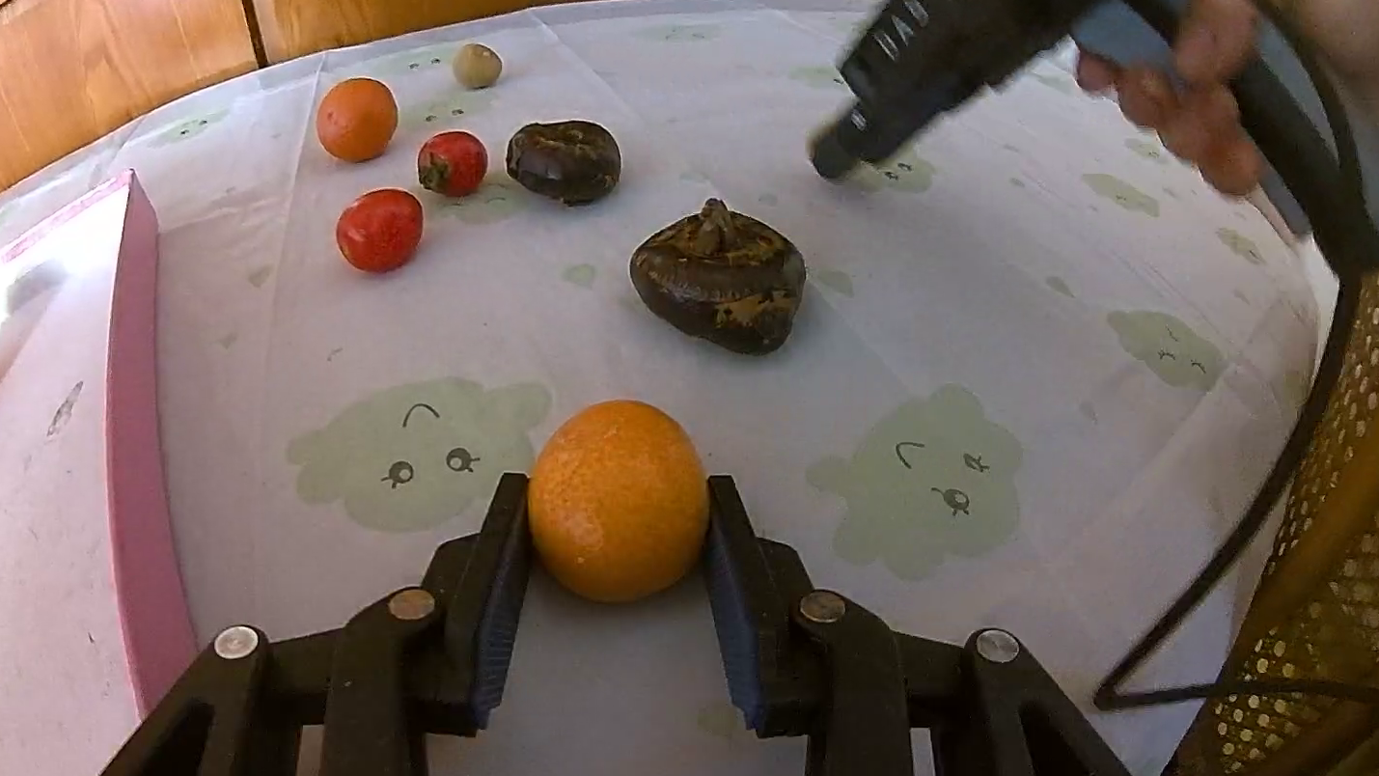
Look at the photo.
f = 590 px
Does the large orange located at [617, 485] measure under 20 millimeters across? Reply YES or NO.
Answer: NO.
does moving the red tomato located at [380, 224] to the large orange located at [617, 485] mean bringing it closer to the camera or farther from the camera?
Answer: Closer.
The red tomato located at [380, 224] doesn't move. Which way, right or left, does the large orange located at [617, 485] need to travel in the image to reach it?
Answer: Left.
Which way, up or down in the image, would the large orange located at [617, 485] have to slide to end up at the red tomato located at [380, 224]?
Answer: Up.
